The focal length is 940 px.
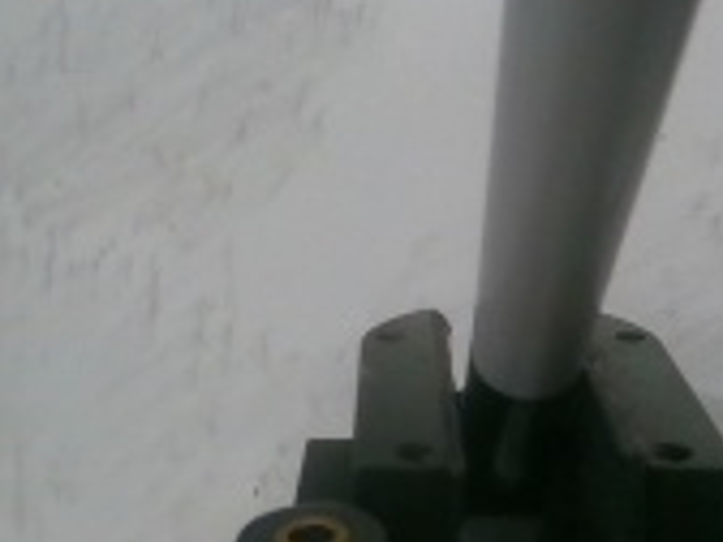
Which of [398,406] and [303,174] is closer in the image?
[398,406]

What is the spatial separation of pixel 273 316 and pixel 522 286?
0.289 ft

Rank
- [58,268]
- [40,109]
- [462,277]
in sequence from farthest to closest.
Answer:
[40,109] > [58,268] > [462,277]

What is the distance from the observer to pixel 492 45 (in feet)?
0.514

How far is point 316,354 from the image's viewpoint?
150 mm

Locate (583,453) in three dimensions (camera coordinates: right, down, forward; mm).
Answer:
(21, 17, 85)

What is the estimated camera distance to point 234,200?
0.179 m

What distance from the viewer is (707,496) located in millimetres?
71

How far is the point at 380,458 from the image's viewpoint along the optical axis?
0.077m

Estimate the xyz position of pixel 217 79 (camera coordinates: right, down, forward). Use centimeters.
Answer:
(-2.9, -3.9, 19.9)

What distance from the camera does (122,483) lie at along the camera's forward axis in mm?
164

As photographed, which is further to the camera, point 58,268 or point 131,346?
point 58,268

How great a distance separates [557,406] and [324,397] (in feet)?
0.201

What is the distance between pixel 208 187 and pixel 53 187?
2.11 inches

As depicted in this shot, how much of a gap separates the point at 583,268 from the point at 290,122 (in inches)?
4.45

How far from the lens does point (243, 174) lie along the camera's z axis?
0.591ft

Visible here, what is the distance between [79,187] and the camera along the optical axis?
213mm
